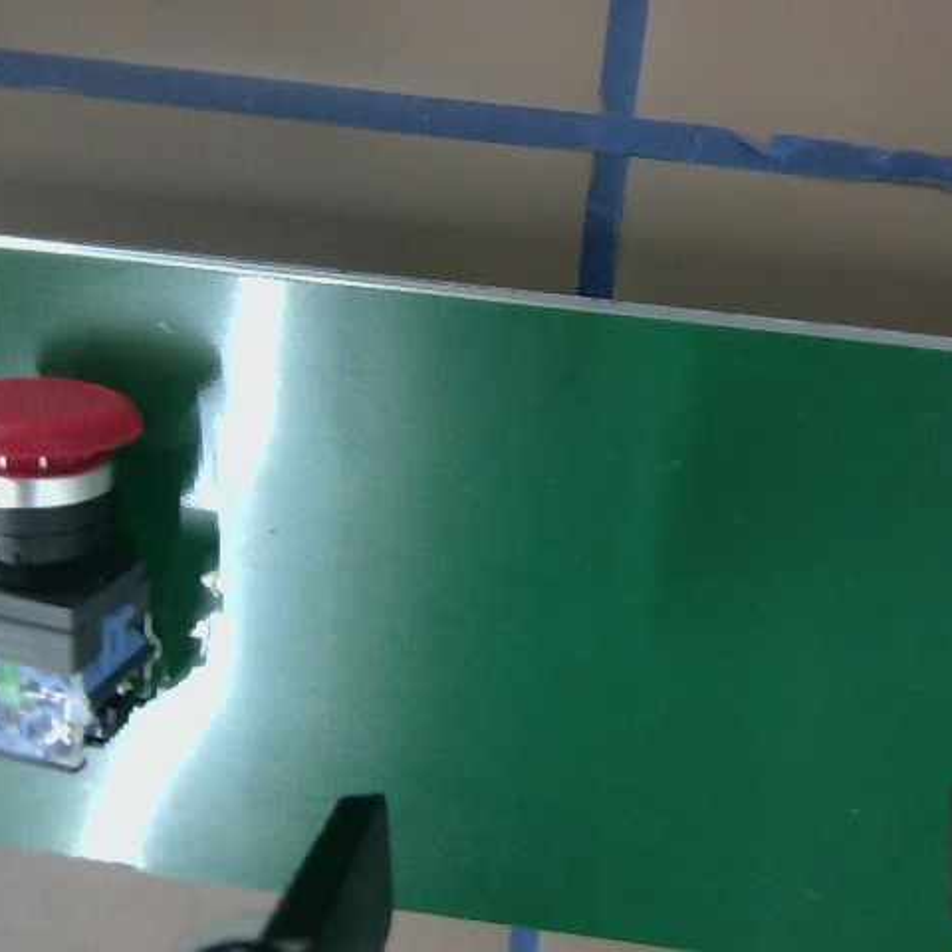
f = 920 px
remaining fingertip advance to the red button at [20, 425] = 2.7 centimeters
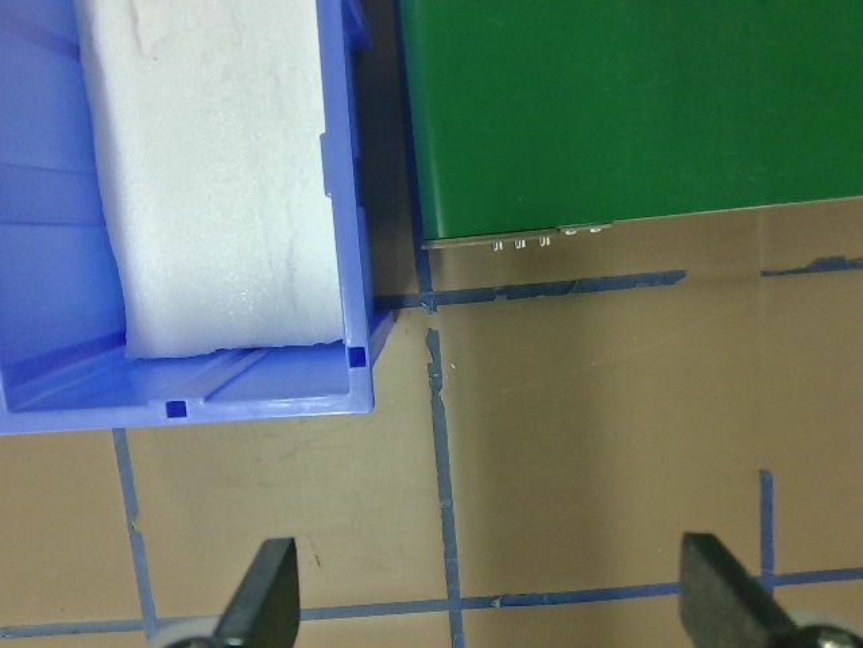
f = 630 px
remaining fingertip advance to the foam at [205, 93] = 25.8 centimeters
